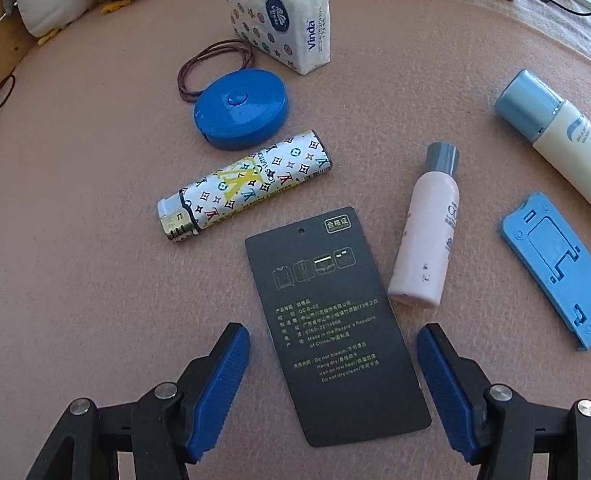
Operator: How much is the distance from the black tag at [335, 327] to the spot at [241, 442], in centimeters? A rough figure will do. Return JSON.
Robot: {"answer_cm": 6}
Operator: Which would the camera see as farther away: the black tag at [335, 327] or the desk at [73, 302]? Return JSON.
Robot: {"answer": "desk"}
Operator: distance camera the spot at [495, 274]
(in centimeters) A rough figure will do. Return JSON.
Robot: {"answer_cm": 12}
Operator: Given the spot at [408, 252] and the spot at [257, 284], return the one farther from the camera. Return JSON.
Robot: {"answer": "spot at [257, 284]"}
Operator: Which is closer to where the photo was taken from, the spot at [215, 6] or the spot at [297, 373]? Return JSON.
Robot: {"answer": "spot at [297, 373]"}
